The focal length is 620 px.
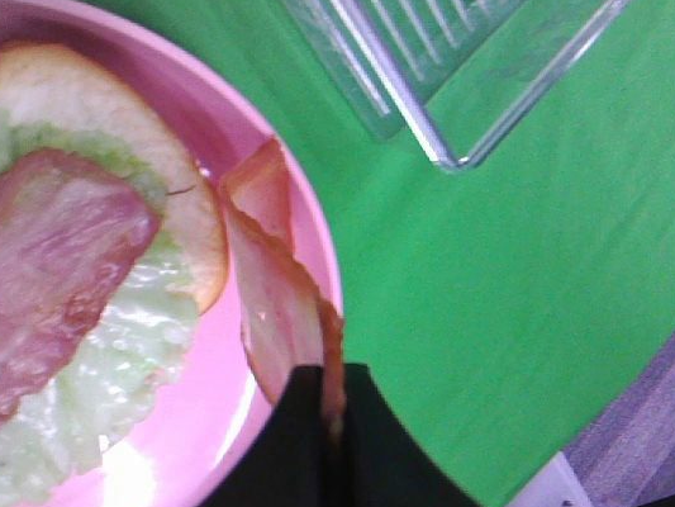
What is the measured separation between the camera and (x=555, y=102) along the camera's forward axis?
0.298 metres

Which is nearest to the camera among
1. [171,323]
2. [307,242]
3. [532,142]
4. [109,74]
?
[109,74]

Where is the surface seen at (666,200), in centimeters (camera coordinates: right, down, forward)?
(18.5, -3.0, 35.9)

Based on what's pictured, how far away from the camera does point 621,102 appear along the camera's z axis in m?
0.322

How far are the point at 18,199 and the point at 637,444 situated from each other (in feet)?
5.780

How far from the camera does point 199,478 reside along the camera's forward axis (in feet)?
0.750

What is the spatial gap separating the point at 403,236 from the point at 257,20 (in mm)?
106

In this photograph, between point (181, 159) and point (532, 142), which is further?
point (532, 142)

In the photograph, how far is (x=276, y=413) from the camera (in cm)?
9.6

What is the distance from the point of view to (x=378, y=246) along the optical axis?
26.2 cm

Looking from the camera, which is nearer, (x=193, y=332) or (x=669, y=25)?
(x=193, y=332)

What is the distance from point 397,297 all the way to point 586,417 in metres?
0.165

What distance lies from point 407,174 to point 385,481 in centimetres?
19.5

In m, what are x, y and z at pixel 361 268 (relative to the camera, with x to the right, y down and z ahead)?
(0.010, 0.006, 0.260)

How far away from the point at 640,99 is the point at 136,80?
26.4cm

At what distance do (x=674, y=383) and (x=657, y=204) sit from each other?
4.945 feet

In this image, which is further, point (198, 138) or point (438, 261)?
point (438, 261)

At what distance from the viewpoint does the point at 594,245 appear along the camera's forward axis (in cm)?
33.5

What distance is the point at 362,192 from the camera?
252mm

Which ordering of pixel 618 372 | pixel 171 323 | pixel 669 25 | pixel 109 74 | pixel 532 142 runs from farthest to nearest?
pixel 618 372
pixel 669 25
pixel 532 142
pixel 171 323
pixel 109 74

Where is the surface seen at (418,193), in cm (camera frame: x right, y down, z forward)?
(3.5, -2.6, 26.7)

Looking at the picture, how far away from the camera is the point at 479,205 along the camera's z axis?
11.29 inches

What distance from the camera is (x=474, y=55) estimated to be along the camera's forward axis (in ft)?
0.871
